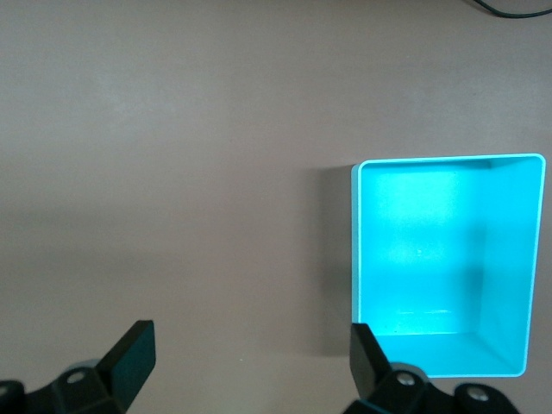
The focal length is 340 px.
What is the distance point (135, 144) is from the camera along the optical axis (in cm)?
54.1

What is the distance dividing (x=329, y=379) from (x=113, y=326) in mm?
400

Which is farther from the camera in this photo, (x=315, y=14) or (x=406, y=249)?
(x=406, y=249)

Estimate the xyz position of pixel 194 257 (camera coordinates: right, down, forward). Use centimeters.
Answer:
(-14.3, 8.4, 56.9)

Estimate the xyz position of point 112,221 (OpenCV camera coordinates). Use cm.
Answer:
(-28.1, 2.2, 56.3)

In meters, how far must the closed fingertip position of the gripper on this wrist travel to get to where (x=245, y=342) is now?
0.468

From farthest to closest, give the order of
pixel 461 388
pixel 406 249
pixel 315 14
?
pixel 406 249 → pixel 315 14 → pixel 461 388

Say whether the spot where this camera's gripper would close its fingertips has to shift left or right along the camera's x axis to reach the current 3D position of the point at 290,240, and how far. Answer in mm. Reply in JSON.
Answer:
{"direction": "right", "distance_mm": 31}

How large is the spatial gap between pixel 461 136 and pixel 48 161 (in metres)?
0.672

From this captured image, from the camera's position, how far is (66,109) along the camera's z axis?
0.535 m

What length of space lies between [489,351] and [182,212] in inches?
21.52

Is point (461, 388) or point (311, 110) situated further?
point (311, 110)

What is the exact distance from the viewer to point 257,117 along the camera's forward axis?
528 mm

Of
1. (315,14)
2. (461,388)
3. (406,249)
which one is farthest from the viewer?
(406,249)

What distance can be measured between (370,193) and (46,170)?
21.21 inches

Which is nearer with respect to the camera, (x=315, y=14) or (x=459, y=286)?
(x=315, y=14)

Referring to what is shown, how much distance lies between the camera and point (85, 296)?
1.927 ft

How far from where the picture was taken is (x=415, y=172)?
0.533 m

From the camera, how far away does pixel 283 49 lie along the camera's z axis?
51.0cm

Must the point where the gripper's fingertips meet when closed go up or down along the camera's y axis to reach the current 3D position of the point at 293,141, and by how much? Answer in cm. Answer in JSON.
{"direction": "up", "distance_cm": 16.7}

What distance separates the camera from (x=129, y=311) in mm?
590

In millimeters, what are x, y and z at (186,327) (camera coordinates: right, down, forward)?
(-162, 212, 591)

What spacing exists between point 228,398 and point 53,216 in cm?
44.8

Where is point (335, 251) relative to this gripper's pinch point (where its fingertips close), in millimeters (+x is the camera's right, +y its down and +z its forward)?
(108, 12, 396)

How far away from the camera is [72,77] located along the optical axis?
1.726 ft

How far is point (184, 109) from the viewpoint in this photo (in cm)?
53.0

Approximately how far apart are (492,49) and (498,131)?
4.85 inches
